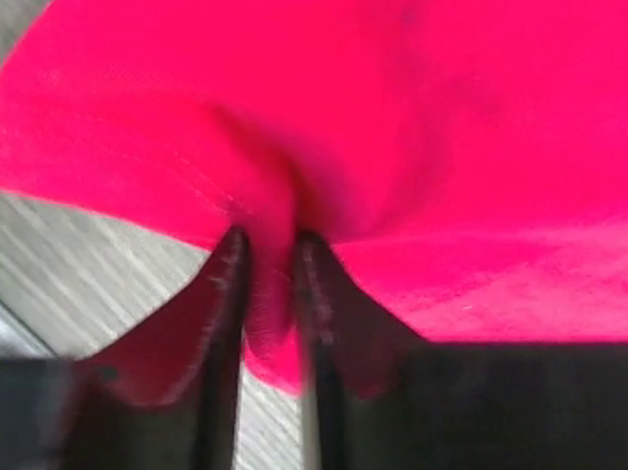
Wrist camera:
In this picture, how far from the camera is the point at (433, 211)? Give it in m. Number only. 0.140
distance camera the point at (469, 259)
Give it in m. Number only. 0.151
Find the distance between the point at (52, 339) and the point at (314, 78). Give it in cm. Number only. 9.8
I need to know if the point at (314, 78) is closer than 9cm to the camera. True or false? false
